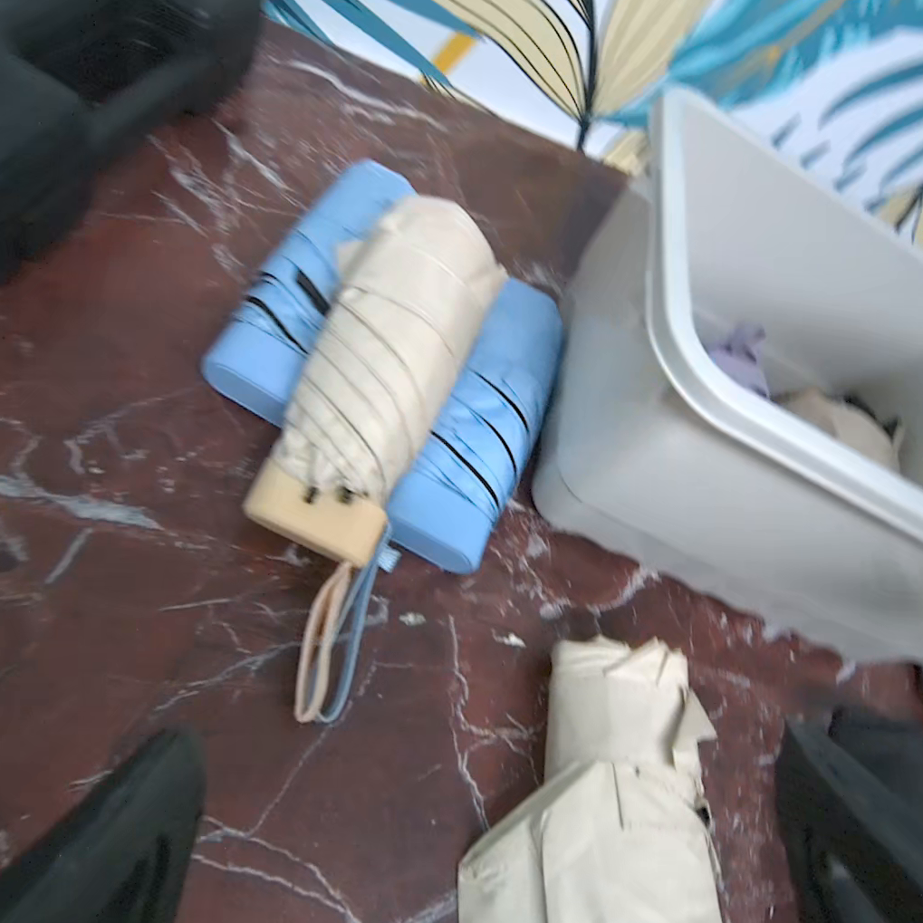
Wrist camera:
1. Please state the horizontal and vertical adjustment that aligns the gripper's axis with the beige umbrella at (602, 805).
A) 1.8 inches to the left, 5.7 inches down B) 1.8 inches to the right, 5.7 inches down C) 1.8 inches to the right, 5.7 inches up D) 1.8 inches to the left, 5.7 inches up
B
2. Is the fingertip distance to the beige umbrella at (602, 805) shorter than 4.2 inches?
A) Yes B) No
B
